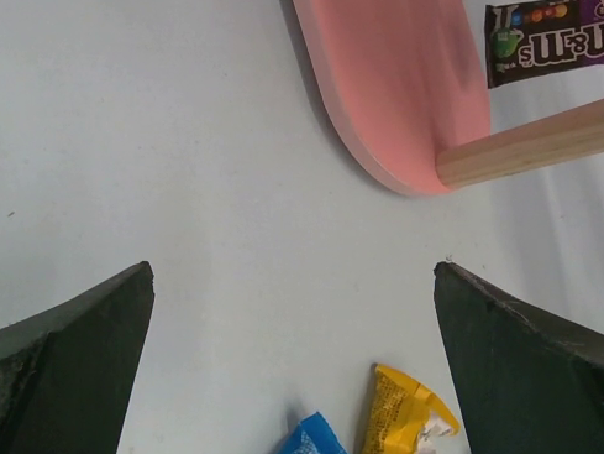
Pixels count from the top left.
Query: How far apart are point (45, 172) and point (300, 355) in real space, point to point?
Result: approx. 17.4cm
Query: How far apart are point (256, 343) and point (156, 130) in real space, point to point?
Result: approx. 13.1cm
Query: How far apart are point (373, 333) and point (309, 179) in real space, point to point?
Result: approx. 11.4cm
